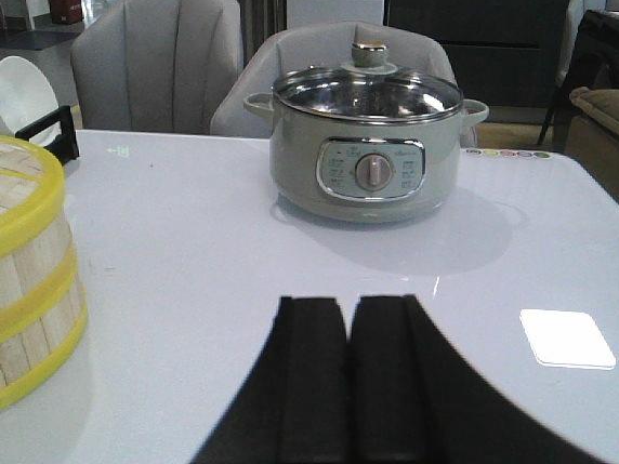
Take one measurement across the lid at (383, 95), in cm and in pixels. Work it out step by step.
True size ~ 22.9 cm
Edge pixels: (274, 87), (461, 101)
Size in pixels = sqrt((461 - 274)**2 + (101 - 87)**2) = 188 px
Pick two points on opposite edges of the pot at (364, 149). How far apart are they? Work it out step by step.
True size ~ 18.5 cm
Edge pixels: (366, 67), (366, 222)
Size in pixels = 222 - 67 = 155 px
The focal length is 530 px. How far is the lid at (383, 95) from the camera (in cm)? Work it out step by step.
Distance = focal length * true size / size in pixels = 530 * 22.9 / 188 = 64.6 cm
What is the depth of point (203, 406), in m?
0.393
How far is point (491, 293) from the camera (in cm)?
53.0
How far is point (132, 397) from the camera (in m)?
0.397
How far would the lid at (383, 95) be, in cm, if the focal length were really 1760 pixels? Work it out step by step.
Distance = focal length * true size / size in pixels = 1760 * 22.9 / 188 = 214.4 cm
